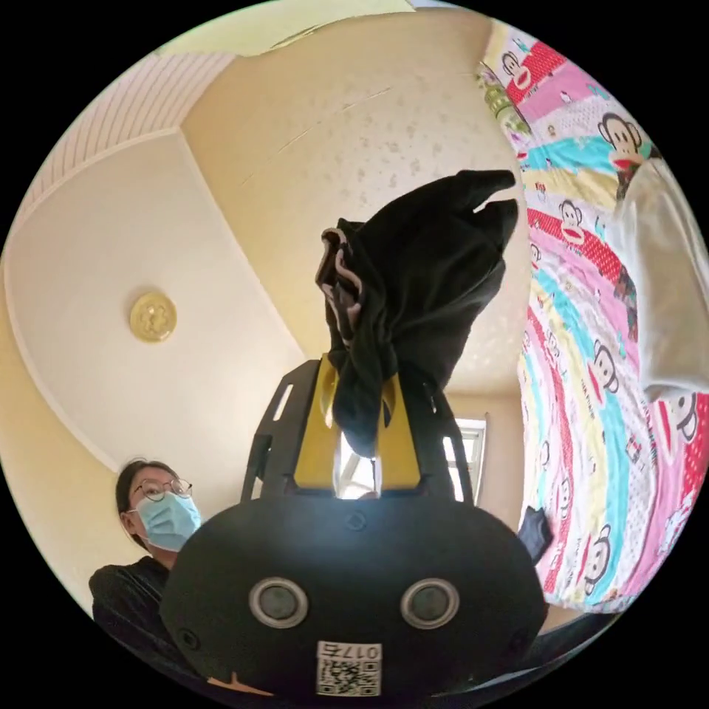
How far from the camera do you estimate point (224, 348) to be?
1.65 m

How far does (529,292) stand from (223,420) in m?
2.62

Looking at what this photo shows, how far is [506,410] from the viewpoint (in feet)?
5.19

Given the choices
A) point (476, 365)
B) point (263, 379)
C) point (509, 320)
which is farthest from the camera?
point (263, 379)

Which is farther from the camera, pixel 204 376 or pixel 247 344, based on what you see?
pixel 247 344

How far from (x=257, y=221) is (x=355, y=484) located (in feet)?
8.69

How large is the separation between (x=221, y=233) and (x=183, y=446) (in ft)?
6.42

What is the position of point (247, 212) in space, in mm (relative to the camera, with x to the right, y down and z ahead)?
(-965, -1338, 1418)

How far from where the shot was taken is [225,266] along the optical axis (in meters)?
1.62

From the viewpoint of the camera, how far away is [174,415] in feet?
4.02

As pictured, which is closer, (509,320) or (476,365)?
(509,320)

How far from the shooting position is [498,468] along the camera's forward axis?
1279 millimetres

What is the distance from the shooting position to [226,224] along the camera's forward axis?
1.55 metres

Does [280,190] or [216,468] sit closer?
[280,190]

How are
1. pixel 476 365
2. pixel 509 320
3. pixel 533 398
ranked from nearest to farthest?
pixel 533 398 < pixel 509 320 < pixel 476 365

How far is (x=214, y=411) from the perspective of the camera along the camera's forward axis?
5.085ft

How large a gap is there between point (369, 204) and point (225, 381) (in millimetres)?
1829

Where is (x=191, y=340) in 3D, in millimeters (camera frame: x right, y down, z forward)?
(-1356, -173, 1392)

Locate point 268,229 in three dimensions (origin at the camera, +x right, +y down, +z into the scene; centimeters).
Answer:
(-75.6, -115.0, 149.1)

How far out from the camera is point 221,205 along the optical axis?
55.88 inches

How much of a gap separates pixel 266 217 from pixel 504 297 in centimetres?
195.3

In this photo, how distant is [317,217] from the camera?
1291mm

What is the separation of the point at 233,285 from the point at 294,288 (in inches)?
23.81
